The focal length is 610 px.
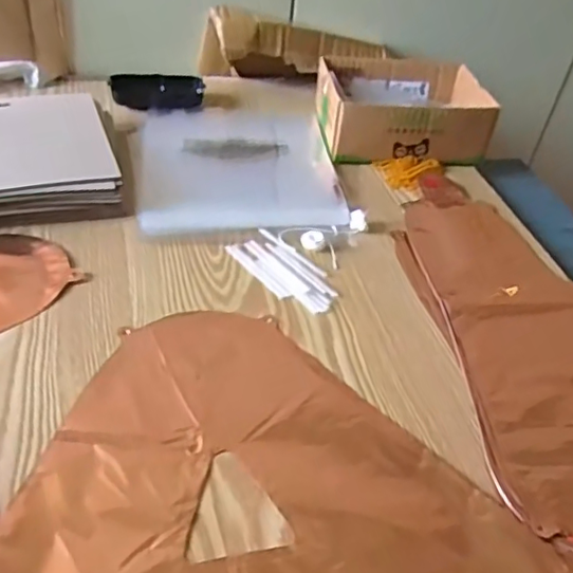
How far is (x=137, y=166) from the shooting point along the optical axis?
645 millimetres

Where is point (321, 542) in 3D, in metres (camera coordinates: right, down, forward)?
(0.021, 0.153, 0.362)

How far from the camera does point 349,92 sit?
753mm

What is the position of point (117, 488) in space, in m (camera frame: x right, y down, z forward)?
(-0.105, 0.126, 0.378)

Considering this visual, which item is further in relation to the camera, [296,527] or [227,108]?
[227,108]

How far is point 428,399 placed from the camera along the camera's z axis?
45.5 centimetres

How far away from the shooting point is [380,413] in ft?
1.437

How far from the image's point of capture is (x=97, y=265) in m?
0.529

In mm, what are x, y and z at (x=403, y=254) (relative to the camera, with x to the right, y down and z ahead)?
(112, -31, 580)

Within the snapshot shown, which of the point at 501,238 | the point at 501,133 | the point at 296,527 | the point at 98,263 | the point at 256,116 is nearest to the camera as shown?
the point at 296,527

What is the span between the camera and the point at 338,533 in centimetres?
36.7

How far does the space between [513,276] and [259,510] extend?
32.3cm

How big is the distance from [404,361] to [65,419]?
0.837 ft

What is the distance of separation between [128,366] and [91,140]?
270 millimetres

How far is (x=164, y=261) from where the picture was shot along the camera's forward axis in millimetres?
543

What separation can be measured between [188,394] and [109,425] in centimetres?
5.8

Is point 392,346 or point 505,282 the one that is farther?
point 505,282

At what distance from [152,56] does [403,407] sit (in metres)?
0.611

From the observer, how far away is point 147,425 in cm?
41.4

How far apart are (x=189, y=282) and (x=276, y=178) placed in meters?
0.182

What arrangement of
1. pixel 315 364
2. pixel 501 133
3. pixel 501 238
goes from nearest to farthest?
pixel 315 364
pixel 501 238
pixel 501 133

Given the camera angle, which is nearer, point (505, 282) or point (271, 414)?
point (271, 414)

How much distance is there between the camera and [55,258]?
1.727 feet
